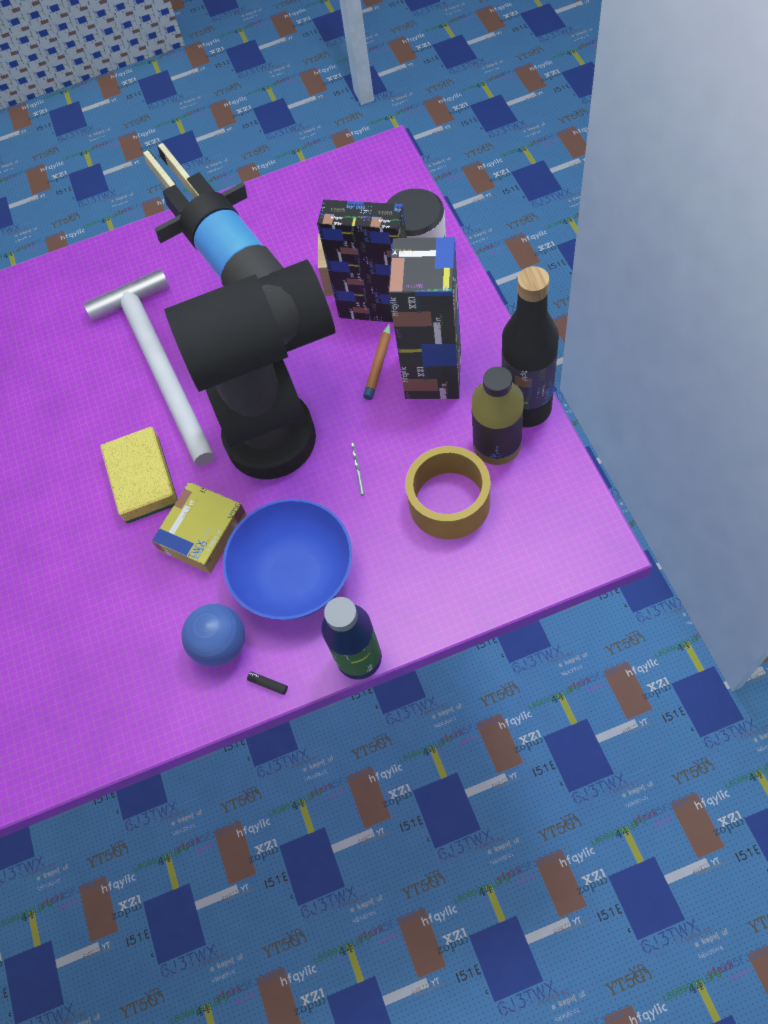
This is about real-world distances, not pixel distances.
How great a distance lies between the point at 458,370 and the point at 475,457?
12.3 cm

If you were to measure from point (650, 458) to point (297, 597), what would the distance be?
3.197ft

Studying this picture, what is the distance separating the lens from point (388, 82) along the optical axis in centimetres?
268.9

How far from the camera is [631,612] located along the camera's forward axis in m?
1.946

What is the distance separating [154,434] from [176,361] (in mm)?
126

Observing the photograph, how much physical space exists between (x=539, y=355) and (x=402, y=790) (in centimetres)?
109.4

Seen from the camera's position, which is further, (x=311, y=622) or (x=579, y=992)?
(x=579, y=992)

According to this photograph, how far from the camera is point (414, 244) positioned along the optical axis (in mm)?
1007

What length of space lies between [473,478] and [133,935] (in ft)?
3.947

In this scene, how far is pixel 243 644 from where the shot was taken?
1023mm

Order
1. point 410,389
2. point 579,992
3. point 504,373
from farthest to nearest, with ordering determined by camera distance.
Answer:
1. point 579,992
2. point 410,389
3. point 504,373

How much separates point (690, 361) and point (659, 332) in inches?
3.73

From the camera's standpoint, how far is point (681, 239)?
1.365 meters

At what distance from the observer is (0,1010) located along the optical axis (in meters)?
1.742

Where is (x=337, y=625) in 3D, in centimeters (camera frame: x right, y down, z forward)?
(-4.3, 10.6, 89.7)

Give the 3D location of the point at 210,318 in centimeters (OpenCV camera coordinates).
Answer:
(-15.5, -17.3, 85.9)

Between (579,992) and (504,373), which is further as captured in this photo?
(579,992)

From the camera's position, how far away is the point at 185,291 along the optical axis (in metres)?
1.274

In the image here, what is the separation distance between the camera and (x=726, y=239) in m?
1.247

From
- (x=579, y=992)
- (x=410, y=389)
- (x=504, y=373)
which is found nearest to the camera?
(x=504, y=373)

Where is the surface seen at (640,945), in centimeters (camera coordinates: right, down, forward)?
(44.8, 75.8, 168.0)

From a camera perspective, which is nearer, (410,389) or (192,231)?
(192,231)

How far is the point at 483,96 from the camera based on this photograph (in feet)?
8.619
